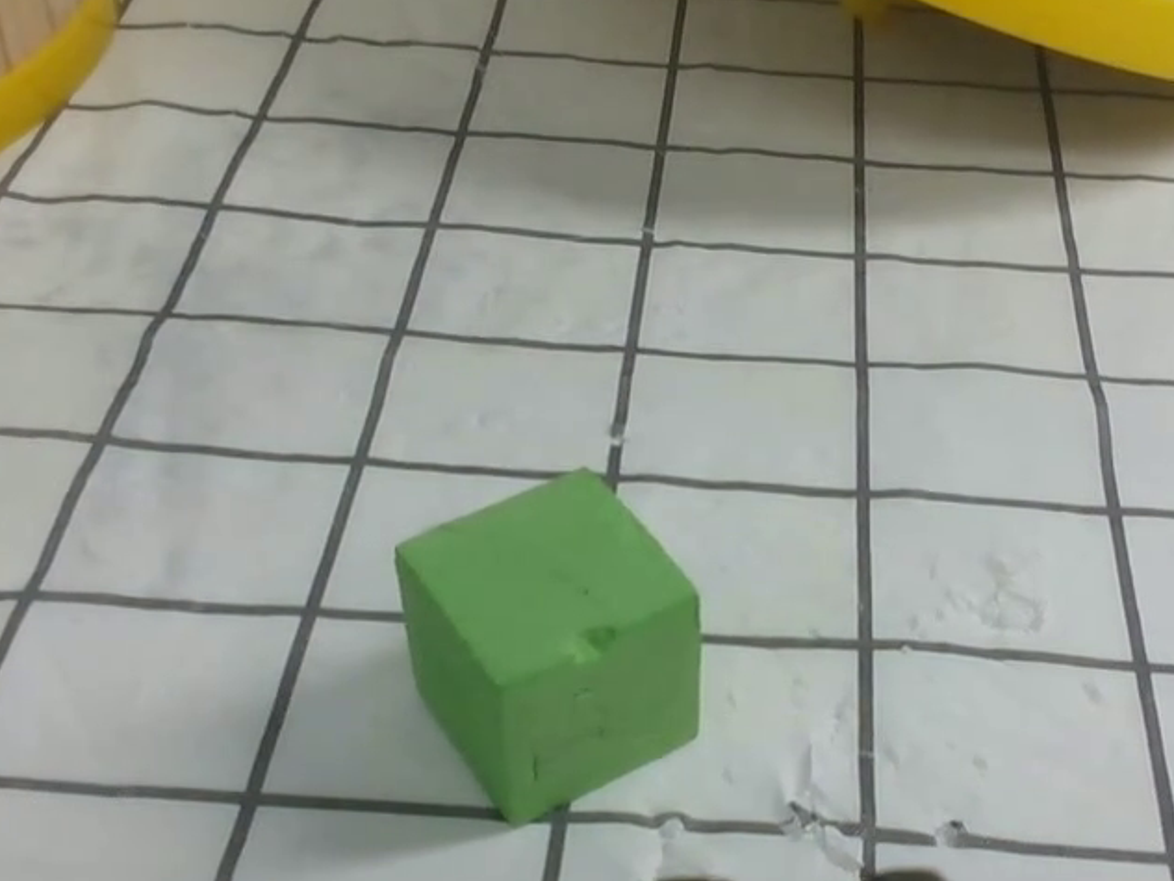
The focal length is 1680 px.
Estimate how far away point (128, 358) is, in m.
0.339
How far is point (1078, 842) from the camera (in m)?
0.263
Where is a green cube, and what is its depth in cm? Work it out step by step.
Pixel: (548, 594)
Edge pixels: (492, 504), (621, 774)
Size in pixels = √((621 − 492)² + (774 − 504)²) = 299 px
Physical size ≈ 4.7 cm
Distance from the camera = focal length × physical size / size in pixels = 1680 × 4.7 / 299 = 26.4 cm
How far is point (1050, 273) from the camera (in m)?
0.376
